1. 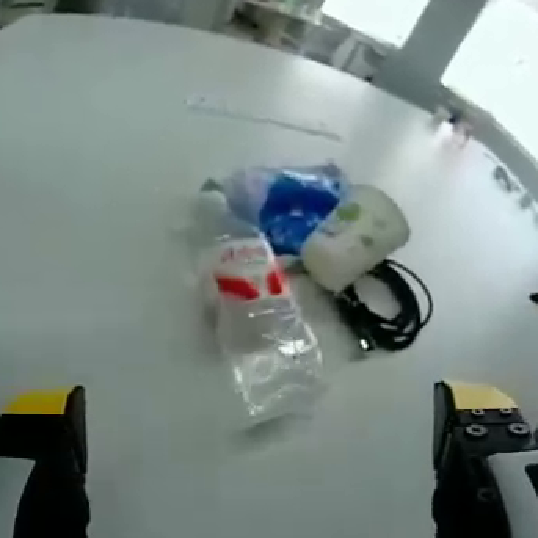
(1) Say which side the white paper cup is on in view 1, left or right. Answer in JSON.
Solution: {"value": "right"}
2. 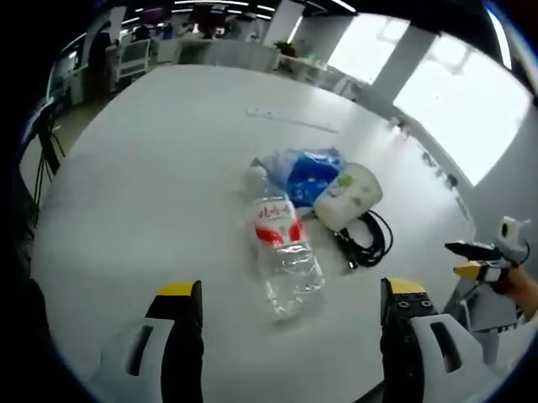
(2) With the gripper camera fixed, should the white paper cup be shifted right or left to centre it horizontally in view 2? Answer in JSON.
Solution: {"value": "left"}
